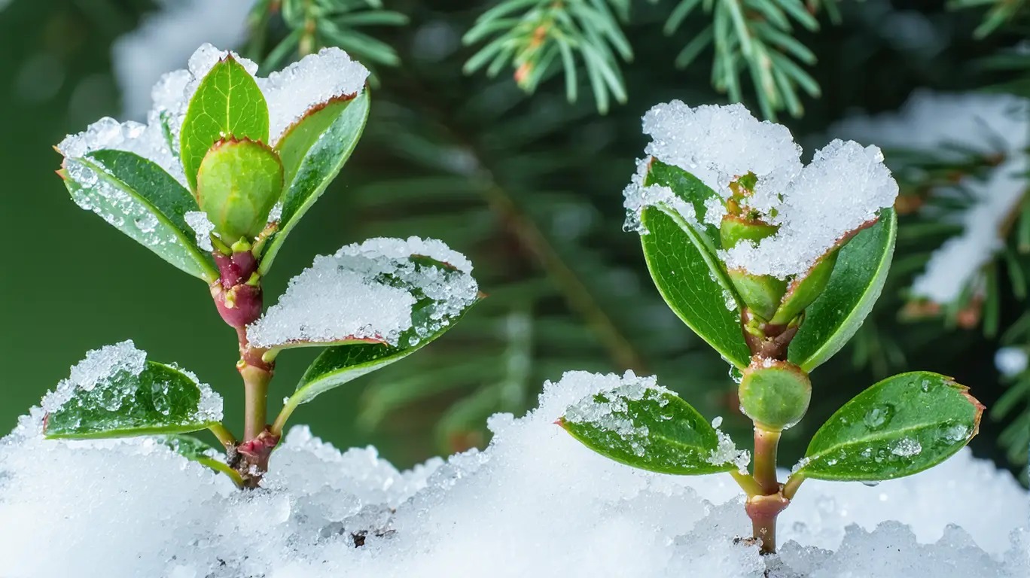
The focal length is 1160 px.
The real width of the glossy leaf at 361,303 is roughly 1.6 cm.
The maximum extent of the green leaf at 893,429 is roughly 3.0 cm.
The z-distance from the camera to the green leaf at 893,429 is 18.0 cm.
